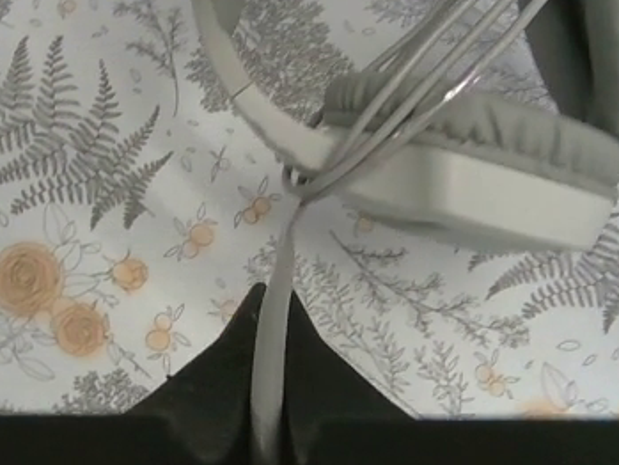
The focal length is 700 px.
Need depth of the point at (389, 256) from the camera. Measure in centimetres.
38.7 centimetres

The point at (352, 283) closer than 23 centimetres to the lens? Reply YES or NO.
NO

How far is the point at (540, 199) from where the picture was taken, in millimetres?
235 millimetres

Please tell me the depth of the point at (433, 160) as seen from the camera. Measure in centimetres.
22.8 centimetres

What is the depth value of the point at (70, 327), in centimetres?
37.1 centimetres

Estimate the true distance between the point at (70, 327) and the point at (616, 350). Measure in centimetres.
29.7 centimetres

